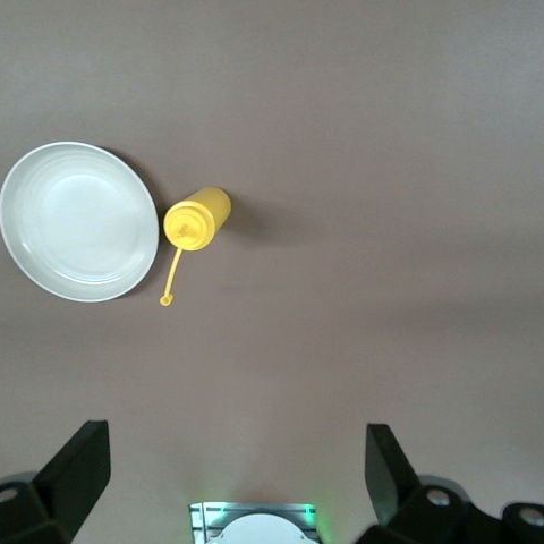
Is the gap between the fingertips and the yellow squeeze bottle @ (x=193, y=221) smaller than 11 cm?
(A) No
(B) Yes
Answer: A
